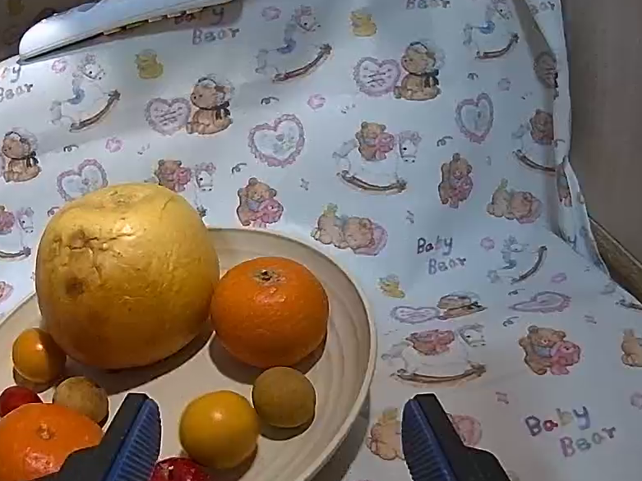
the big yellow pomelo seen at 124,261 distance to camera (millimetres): 191
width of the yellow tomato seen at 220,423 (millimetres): 27
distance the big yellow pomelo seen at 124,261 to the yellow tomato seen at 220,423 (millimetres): 74
